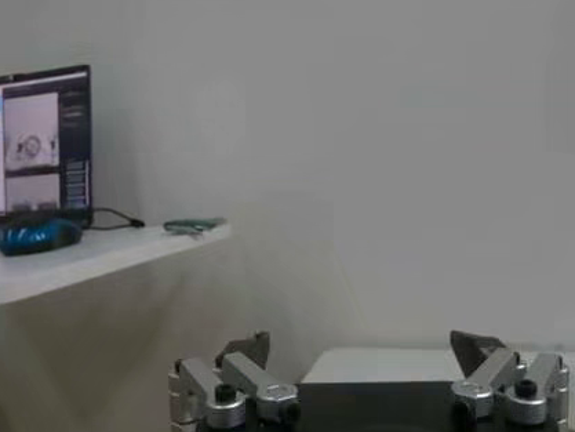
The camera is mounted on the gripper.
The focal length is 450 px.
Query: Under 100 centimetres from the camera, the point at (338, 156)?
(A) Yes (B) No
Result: (A)
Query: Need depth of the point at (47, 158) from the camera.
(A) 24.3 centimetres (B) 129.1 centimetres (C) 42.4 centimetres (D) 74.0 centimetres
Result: (D)
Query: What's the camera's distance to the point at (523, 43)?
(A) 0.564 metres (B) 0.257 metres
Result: (A)
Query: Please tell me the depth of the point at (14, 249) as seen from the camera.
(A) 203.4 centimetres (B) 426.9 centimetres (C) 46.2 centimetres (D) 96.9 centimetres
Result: (C)
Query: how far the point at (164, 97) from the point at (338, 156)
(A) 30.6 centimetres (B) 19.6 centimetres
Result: (A)
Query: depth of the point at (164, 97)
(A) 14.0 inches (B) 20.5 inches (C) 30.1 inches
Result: (C)
